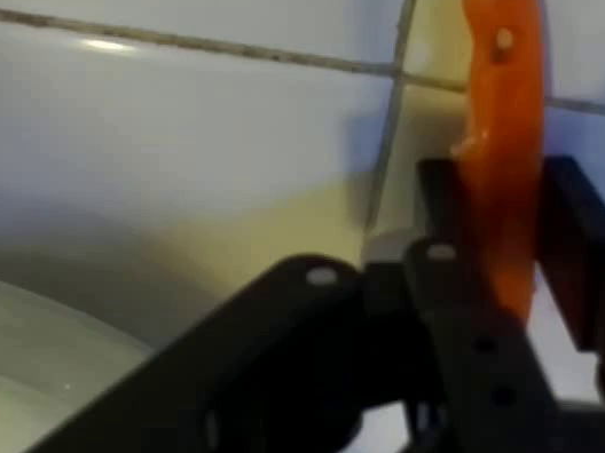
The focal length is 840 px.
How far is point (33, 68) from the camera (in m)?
0.162
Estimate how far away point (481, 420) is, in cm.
8.4
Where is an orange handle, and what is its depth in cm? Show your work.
Position in the image: (497, 155)
Edge pixels: (459, 144), (542, 149)
Apparent size = √((542 - 459)² + (149 - 144)²) = 83 px
True size ≈ 1.5 cm
Distance from the camera = focal length · true size / apparent size = 840 · 1.5 / 83 = 15.2 cm
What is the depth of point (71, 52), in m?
0.160
